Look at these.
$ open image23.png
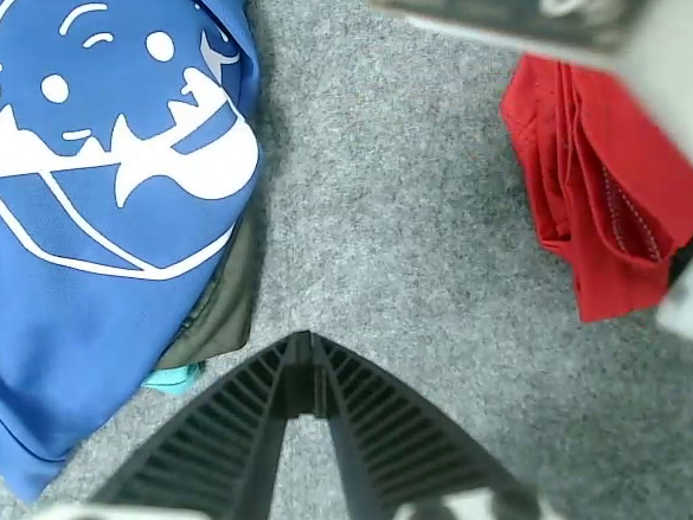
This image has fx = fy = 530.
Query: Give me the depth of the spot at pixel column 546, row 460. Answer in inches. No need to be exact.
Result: 9 inches
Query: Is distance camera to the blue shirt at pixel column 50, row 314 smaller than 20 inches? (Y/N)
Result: Y
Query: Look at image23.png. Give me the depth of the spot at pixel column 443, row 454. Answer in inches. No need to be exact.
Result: 4 inches
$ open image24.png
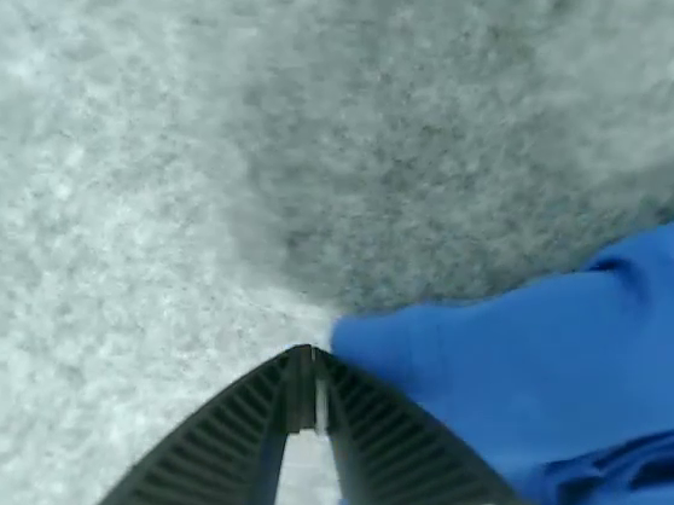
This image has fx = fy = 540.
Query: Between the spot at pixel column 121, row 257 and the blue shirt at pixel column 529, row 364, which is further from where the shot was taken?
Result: the spot at pixel column 121, row 257
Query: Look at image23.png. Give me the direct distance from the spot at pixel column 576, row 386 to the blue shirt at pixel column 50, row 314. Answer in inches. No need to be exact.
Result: 9 inches
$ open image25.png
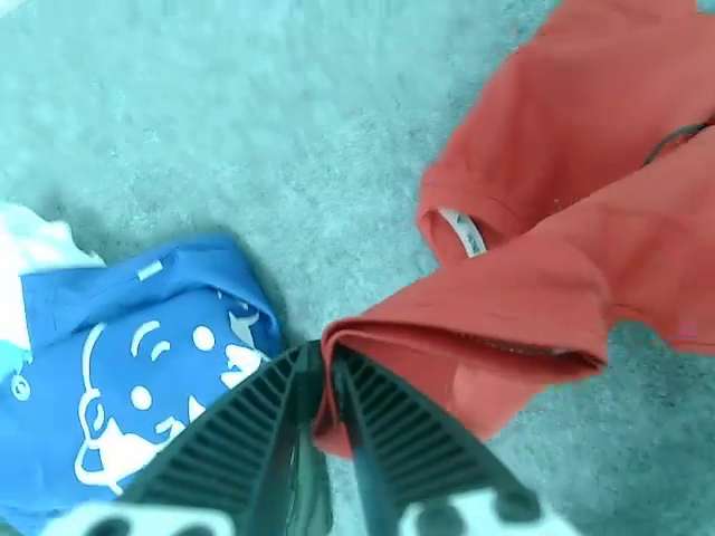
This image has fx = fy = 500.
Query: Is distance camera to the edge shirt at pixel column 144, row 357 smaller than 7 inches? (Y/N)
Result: N
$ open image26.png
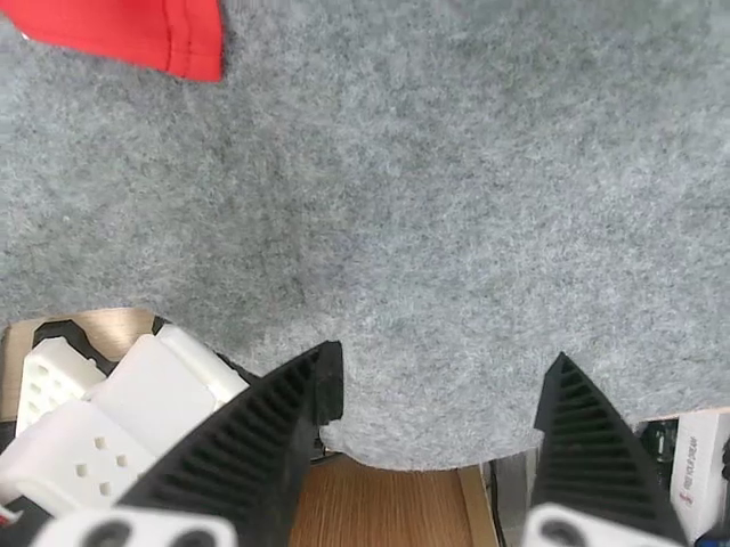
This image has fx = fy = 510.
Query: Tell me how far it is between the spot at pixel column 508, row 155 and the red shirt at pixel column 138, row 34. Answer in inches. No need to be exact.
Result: 5 inches
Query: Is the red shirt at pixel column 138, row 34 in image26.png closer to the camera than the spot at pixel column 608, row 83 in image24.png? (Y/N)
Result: N
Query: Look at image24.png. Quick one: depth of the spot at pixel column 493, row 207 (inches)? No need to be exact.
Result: 5 inches
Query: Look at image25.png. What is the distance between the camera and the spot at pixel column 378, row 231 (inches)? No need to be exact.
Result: 12 inches
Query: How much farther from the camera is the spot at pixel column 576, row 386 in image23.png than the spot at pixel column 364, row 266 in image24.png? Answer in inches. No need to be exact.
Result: 4 inches
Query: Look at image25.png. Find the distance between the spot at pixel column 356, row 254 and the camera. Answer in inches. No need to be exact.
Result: 12 inches
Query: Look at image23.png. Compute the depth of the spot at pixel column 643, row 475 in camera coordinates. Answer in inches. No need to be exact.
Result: 9 inches
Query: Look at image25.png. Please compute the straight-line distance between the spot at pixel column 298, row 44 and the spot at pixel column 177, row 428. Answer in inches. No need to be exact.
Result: 9 inches
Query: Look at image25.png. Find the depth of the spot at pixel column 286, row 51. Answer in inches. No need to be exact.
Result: 13 inches
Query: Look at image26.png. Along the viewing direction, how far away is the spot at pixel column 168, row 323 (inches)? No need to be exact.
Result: 9 inches
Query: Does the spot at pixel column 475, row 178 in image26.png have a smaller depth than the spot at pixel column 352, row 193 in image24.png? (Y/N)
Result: N
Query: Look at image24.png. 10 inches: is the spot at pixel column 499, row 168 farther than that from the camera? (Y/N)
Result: N
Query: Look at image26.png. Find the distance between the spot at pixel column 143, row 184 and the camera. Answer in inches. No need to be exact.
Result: 8 inches
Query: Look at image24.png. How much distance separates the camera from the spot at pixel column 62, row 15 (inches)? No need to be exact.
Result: 5 inches
